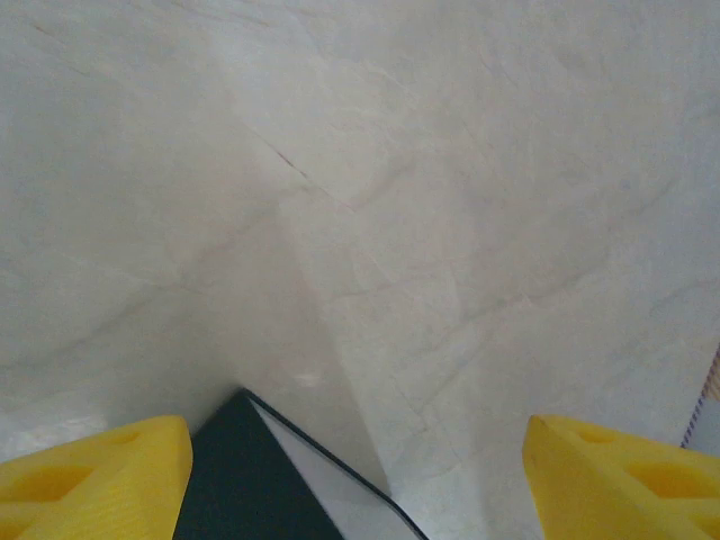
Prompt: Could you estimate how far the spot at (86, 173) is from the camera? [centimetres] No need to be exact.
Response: 15 cm

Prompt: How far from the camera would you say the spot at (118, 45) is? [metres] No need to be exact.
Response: 0.15 m

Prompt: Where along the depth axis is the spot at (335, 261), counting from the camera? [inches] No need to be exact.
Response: 9 in

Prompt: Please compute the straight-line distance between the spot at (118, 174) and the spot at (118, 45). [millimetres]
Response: 43 mm

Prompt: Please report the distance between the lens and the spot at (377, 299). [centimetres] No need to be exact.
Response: 24 cm

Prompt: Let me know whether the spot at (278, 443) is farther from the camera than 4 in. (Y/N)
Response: Y

